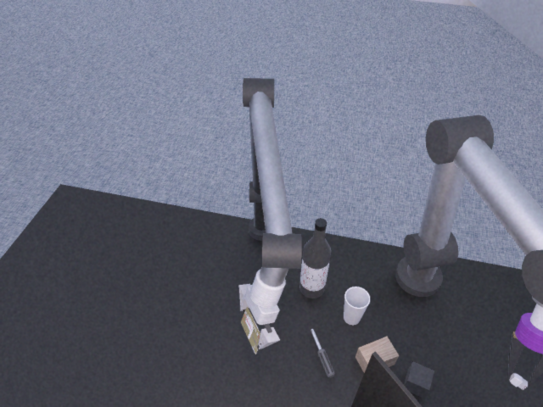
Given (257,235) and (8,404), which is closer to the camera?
(8,404)

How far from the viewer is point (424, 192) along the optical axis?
274.7 cm

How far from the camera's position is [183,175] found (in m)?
2.837

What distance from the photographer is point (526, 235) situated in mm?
877

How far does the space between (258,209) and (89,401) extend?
68.9 cm

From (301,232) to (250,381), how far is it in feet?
1.722

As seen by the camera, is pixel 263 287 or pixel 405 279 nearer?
pixel 263 287

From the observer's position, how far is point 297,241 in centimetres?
81.6

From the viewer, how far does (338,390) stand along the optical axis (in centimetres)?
114.3

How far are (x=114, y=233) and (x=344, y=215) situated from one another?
1.467 m

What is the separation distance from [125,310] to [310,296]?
1.773 ft

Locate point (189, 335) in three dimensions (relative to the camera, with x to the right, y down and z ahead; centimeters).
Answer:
(-22.8, 36.8, 124.4)

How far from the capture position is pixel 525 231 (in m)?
0.880

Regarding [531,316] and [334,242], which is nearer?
[531,316]

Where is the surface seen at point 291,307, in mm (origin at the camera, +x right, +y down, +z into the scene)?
(58, 304, 1307)

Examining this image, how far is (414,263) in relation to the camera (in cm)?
125.7

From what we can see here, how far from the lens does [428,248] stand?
121.9 centimetres
